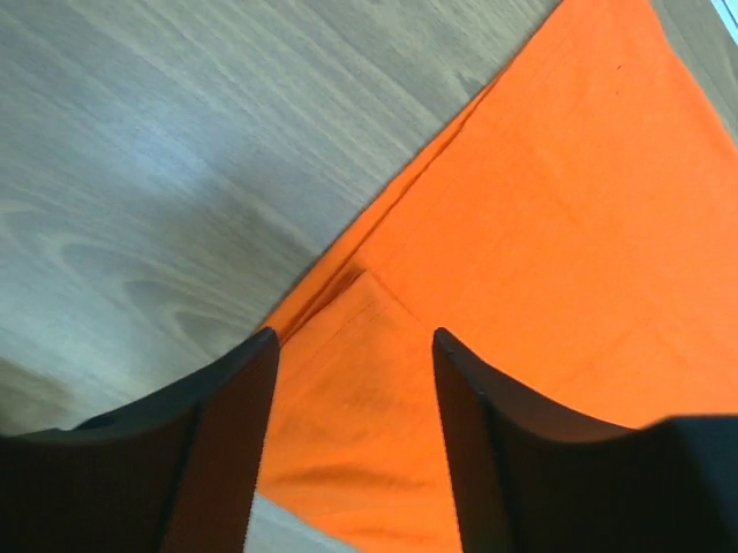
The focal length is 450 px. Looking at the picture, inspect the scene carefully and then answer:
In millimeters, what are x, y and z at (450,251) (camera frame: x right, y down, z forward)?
(40, -15, 230)

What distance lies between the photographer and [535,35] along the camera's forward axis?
0.23m

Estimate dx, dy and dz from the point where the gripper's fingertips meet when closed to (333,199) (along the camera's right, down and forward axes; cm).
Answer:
(-1.1, -5.6, 5.8)

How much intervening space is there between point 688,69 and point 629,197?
0.271ft

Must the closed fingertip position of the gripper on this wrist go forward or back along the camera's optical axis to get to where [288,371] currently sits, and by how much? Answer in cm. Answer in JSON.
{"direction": "forward", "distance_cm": 6.4}

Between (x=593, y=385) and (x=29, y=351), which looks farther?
(x=593, y=385)

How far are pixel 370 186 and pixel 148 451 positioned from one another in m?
0.17

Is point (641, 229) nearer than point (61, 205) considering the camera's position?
No

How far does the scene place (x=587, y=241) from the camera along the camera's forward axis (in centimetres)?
25.7

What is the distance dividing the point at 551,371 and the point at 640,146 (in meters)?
0.14

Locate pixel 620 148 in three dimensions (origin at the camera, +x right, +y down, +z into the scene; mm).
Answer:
(142, -76, 254)

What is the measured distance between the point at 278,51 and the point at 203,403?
0.522 feet

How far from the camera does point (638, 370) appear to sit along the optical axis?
0.29 m

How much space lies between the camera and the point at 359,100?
203mm

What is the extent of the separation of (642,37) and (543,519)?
28.2cm

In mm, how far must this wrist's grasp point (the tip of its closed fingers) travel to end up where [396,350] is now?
83

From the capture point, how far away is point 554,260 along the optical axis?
0.826ft

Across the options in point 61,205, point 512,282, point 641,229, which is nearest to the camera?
point 61,205

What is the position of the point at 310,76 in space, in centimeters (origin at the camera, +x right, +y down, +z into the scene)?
(-2.7, -8.9, 19.5)

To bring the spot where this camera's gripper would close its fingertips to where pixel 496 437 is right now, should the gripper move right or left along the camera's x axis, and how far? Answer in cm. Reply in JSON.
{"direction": "right", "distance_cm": 2.7}

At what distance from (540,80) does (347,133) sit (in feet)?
0.35

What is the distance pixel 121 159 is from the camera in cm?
17.7

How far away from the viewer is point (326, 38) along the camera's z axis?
0.639 ft

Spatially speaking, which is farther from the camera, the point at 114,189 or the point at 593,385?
the point at 593,385

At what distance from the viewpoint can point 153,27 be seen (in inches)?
6.83

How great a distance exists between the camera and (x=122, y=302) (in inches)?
7.30

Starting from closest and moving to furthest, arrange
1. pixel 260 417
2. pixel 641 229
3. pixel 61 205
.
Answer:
pixel 260 417, pixel 61 205, pixel 641 229
